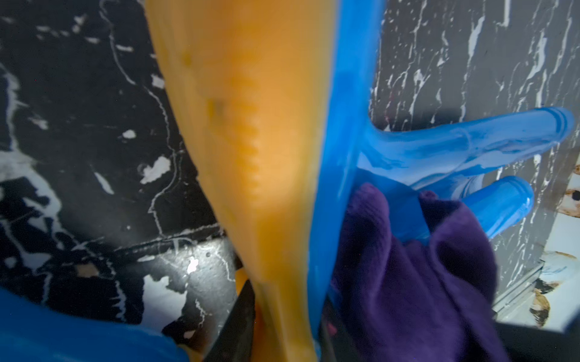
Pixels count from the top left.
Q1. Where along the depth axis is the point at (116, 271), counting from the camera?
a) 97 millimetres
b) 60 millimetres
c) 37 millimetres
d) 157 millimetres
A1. a) 97 millimetres

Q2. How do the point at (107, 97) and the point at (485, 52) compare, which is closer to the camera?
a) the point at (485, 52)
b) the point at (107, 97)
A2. b) the point at (107, 97)

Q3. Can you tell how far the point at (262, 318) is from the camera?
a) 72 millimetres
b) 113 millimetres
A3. a) 72 millimetres

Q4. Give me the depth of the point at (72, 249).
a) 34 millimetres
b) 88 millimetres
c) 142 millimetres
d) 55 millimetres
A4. b) 88 millimetres

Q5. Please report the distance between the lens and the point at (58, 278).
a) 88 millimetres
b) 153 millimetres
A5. a) 88 millimetres

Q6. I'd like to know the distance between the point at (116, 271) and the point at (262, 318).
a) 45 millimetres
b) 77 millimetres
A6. b) 77 millimetres

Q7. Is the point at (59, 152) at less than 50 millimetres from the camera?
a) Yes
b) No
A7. b) No

